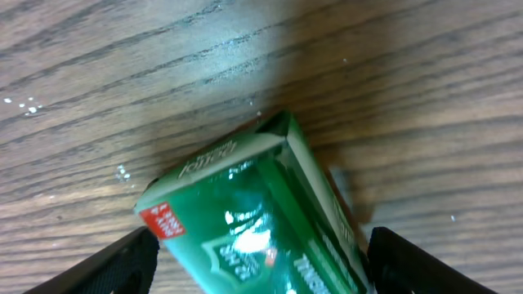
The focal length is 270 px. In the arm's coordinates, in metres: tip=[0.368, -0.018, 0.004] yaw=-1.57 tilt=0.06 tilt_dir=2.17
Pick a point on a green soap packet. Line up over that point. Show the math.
Green soap packet: pixel (242, 212)
Where the gripper would land: (258, 243)
Gap right in the picture ≈ -0.004 m
Gap up in the picture ≈ 0.025 m
Picture right, in the arm's axes = (cos(yaw), sin(yaw)) = (cos(-1.57), sin(-1.57)) = (0.001, -1.000)
Picture up, in the arm's axes = (-sin(yaw), cos(yaw)) = (1.000, 0.001)
Move = gap right · picture right + gap up · picture up = -0.004 · (0.001, -1.000) + 0.025 · (1.000, 0.001) = (0.025, 0.004) m
New position = tip + move = (0.368, -0.018) + (0.025, 0.004) = (0.393, -0.014) m
Distance to move = √(0.025² + 0.004²) = 0.025 m
Lined up before moving (within 0.02 m)? 0.025 ≥ 0.02, so no
